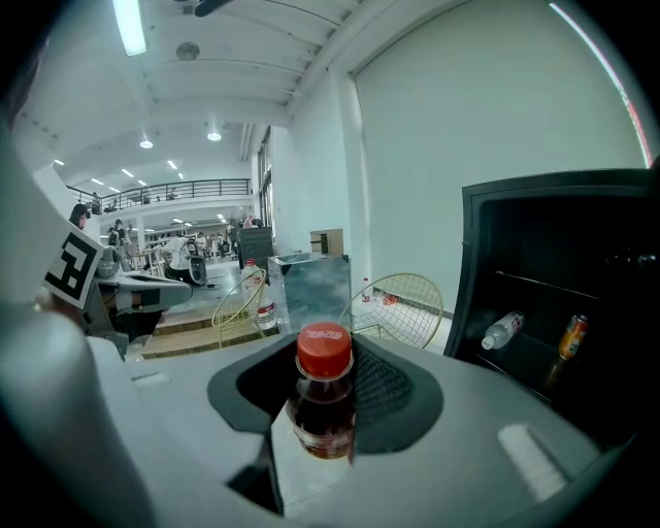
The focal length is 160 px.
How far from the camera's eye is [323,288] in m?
1.082

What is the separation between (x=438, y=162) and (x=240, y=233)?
7.677 ft

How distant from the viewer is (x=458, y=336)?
259 mm

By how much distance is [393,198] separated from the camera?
101.6cm

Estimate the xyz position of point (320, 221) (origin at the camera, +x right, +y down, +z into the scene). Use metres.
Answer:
(-0.086, -0.364, 1.507)

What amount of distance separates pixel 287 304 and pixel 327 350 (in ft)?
3.129

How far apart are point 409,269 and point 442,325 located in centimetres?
42.0

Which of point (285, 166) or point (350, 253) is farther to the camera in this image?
point (285, 166)

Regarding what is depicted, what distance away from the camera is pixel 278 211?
264.3 cm

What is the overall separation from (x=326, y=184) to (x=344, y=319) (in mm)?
1180

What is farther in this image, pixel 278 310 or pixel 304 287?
pixel 278 310

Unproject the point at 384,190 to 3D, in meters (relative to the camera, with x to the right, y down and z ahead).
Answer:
(0.407, -0.503, 1.067)

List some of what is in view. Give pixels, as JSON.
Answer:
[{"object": "orange can", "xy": [570, 336]}, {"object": "soda bottle", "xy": [323, 407]}, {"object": "clear water bottle", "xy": [501, 332]}]

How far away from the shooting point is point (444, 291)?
0.813 m

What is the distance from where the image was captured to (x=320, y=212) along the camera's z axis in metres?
1.486

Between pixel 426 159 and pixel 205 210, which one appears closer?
pixel 426 159

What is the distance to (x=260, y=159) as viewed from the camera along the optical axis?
517.3cm

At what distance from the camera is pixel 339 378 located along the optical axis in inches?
3.04
